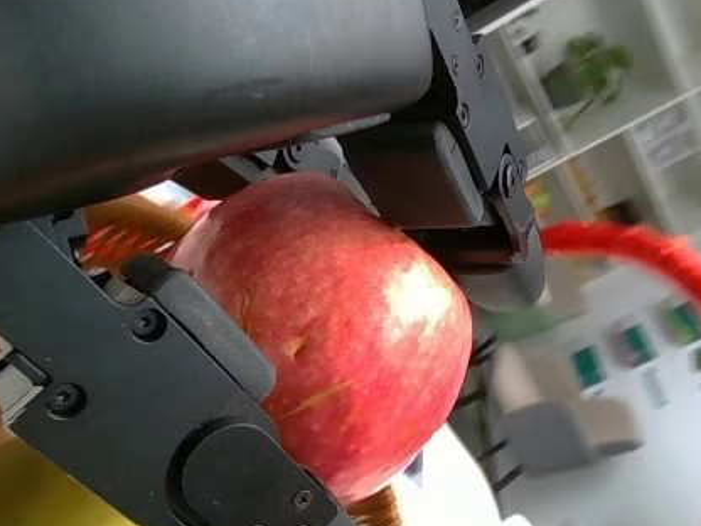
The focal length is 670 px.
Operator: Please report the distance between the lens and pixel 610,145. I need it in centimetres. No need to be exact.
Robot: It's roughly 374 cm from the lens.
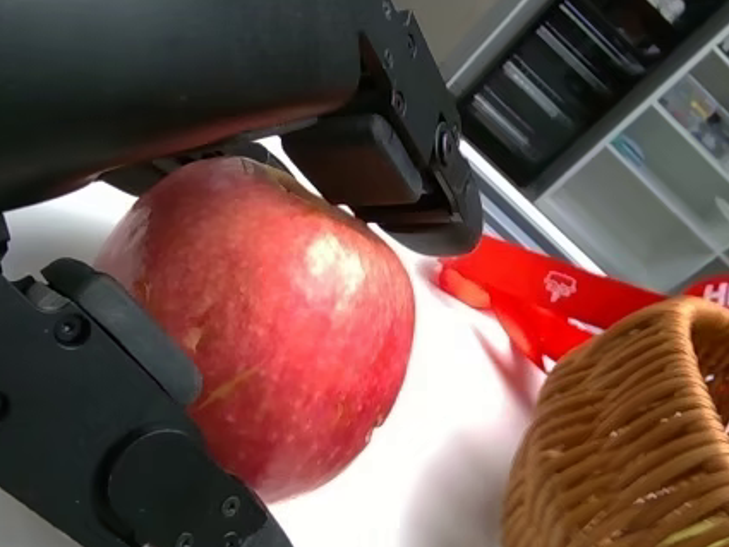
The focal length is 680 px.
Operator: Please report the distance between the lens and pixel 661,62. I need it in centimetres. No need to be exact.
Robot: It's roughly 336 cm from the lens.
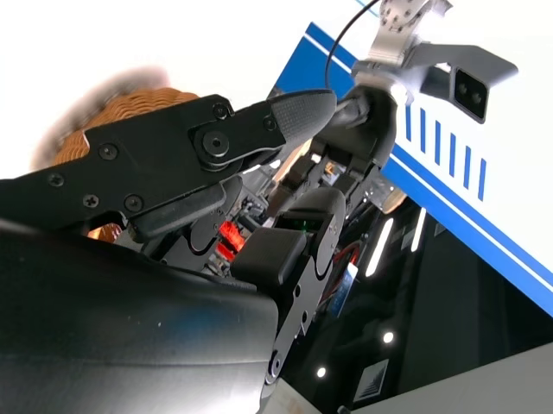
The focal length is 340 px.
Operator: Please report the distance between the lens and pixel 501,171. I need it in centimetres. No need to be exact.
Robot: It's roughly 104 cm from the lens.
